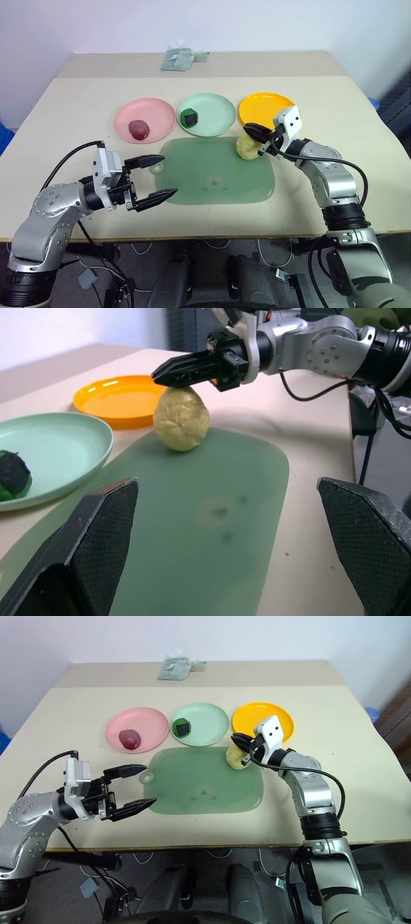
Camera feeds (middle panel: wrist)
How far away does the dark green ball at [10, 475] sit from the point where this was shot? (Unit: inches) 9.7
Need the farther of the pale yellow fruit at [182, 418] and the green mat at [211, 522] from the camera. pale yellow fruit
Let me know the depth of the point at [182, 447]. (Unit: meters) 0.338
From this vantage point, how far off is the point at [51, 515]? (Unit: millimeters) 252
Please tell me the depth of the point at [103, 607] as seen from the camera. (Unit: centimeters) 6.5
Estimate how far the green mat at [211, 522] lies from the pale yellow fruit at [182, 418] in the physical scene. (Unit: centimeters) 13.2
